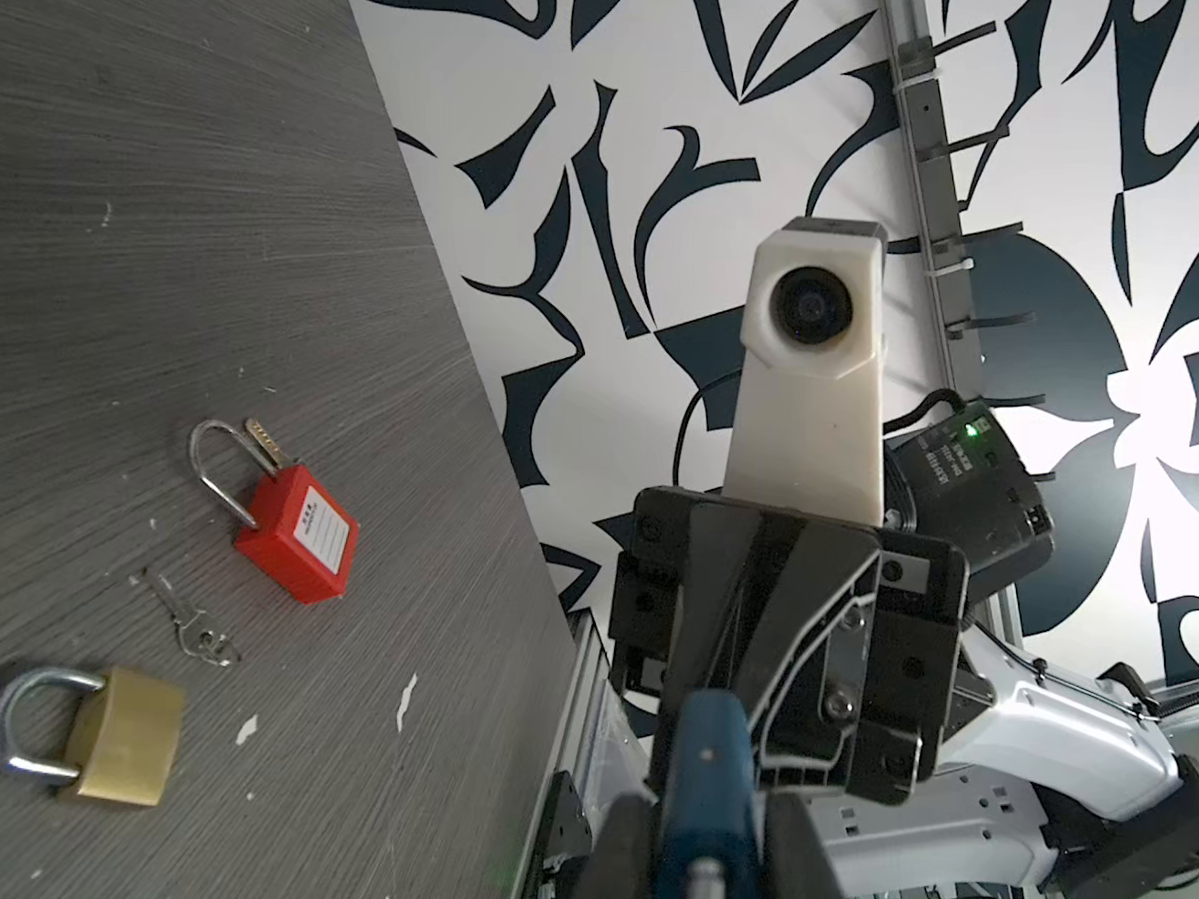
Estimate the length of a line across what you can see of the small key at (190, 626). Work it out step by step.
Physical span ≈ 3.9 cm
Edges: (151, 583), (226, 666)
Span in pixels = √((226 − 151)² + (666 − 583)²) = 112 px
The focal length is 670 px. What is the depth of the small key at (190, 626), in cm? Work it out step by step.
Distance = focal length × physical span ÷ span in pixels = 670 × 3.9 ÷ 112 = 23.3 cm
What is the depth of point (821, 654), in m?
0.17
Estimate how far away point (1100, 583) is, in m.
0.75
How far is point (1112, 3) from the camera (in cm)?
59.7
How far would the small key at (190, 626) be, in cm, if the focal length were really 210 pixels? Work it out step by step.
Distance = focal length × physical span ÷ span in pixels = 210 × 3.9 ÷ 112 = 7.3 cm
